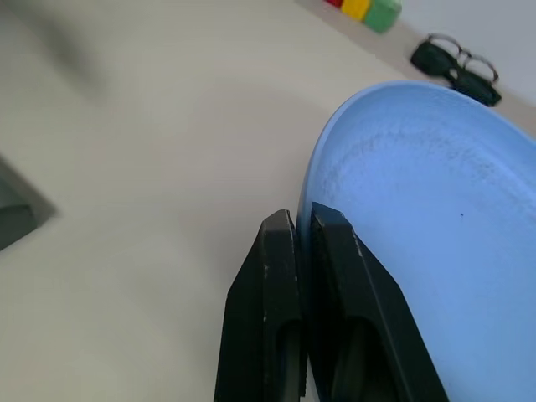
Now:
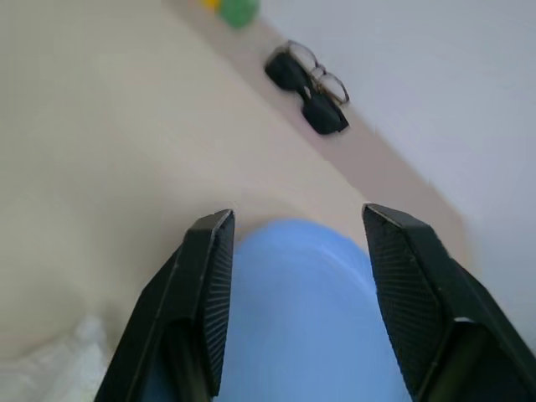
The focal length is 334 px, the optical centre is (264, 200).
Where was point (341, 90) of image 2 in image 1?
[488, 70]
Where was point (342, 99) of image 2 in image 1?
[491, 77]
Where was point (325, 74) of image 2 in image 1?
[470, 56]
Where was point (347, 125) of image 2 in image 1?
[499, 98]
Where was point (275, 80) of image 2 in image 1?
[421, 68]
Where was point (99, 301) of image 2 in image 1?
hidden
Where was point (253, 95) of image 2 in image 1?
[402, 82]
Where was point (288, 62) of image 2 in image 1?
[431, 49]
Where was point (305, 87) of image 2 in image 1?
[451, 70]
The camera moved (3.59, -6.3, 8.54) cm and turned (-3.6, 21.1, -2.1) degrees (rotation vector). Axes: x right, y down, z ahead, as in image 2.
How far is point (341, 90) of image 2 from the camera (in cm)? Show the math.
In image 1: (488, 70)
Lens distortion: small
Corrected for the turn = (488, 70) rotated by (3.6, -21.1, 2.1) degrees = (347, 72)
Shift in y = 72 - 90 = -18 px
Pixels from centre = 72 - 200 = -128 px
Depth = (focal length * move down - pixels from centre * move ahead) / shift = (334 * (-6.3) - (-128) * 8.54) / (-18) = (-2104.2 - (-1093.12)) / (-18) = -1011.08 / (-18) = 56.2 cm
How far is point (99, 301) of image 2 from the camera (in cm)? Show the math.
In image 1: hidden, so can't triangulate
Estimated depth: about 17.6 cm
